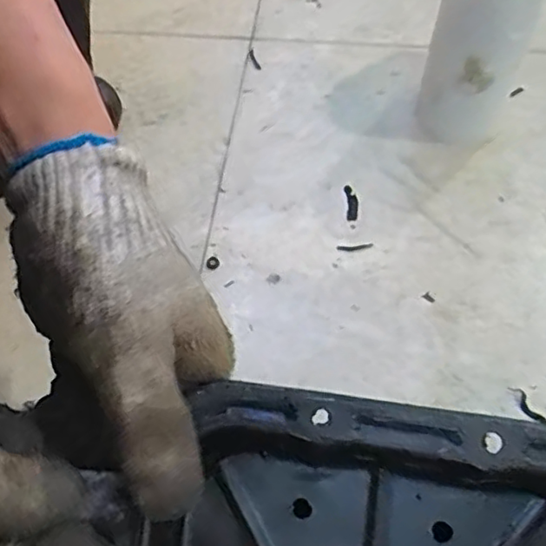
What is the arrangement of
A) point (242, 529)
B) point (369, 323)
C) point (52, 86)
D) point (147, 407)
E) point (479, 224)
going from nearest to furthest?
point (147, 407) < point (52, 86) < point (242, 529) < point (369, 323) < point (479, 224)

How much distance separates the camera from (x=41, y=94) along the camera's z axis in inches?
9.42

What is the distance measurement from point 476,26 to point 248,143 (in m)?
0.21

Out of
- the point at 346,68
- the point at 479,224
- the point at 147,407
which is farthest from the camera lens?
the point at 346,68

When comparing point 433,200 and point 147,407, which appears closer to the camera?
point 147,407

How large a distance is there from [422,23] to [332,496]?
1.794ft

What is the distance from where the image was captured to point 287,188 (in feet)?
1.86

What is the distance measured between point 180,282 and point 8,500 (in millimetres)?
93

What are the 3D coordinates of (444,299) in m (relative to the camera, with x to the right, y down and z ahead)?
(0.130, 0.020, 0.502)

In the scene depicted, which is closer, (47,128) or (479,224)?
(47,128)

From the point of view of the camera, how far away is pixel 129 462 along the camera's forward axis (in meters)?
0.21

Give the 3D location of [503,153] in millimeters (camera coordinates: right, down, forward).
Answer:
(196, -102, 568)

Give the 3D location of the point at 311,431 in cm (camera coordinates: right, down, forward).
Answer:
(1.4, 5.9, 23.5)

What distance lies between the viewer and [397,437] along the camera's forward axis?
0.769ft

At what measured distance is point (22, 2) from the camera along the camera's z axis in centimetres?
25.7

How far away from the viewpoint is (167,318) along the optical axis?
22.6 cm

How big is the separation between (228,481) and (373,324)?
9.59 inches

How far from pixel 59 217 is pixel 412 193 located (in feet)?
1.27

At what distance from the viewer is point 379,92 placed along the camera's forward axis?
0.62 metres

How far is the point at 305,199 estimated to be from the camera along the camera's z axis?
0.56m

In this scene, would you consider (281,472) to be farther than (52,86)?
Yes

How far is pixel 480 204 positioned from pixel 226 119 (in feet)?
0.80

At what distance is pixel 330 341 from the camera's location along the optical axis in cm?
48.0
